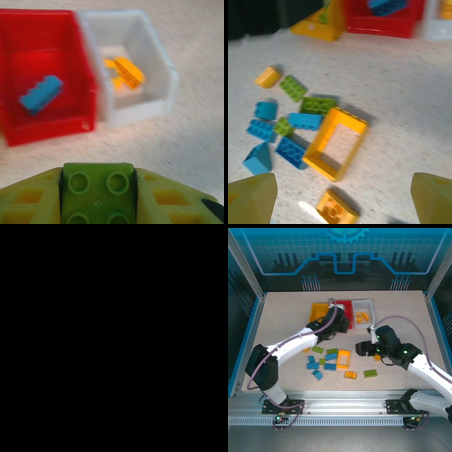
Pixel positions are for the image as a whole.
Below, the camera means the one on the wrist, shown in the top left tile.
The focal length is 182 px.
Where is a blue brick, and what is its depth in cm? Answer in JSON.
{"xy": [41, 95], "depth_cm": 25.9}
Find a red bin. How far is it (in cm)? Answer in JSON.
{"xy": [47, 126], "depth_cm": 23.5}
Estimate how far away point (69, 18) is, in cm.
27.4
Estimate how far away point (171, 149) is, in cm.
31.5
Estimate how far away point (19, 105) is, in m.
0.28
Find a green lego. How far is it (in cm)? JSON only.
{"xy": [98, 184], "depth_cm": 8.1}
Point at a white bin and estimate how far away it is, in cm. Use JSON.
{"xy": [138, 109], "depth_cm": 27.6}
